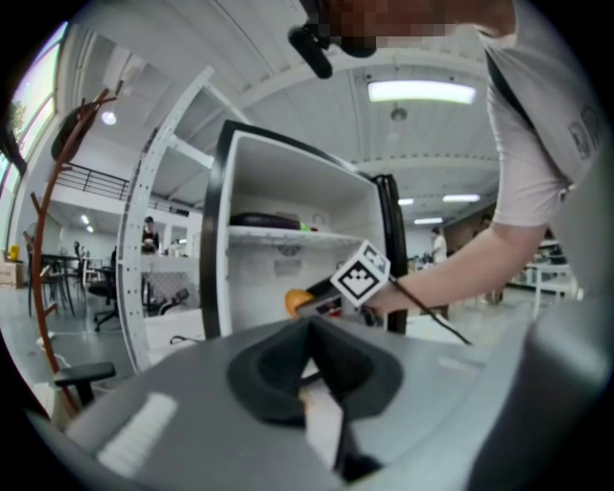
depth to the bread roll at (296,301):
30.6 cm
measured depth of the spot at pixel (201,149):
80.3 cm
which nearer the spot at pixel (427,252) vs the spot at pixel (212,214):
The spot at pixel (212,214)
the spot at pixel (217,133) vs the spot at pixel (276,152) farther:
The spot at pixel (217,133)
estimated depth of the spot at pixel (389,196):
36.3 cm
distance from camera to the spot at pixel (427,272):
20.6 cm
